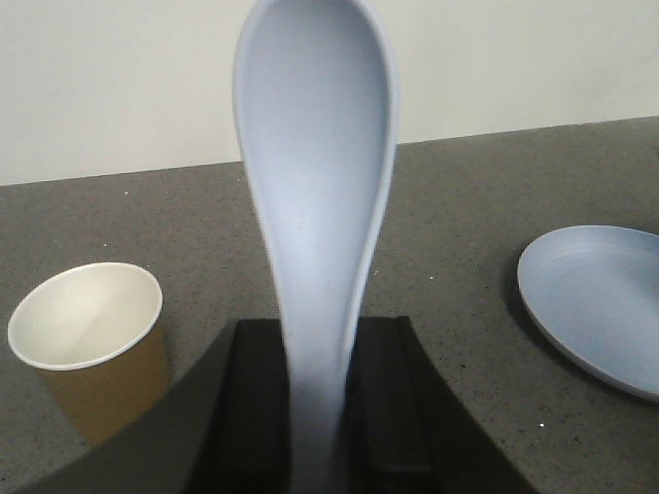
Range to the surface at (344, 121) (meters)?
0.12m

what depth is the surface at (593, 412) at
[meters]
0.41m

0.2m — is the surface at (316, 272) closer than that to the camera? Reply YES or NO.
YES

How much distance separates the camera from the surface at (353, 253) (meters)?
0.11m

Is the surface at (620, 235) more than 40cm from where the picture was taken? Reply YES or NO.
YES

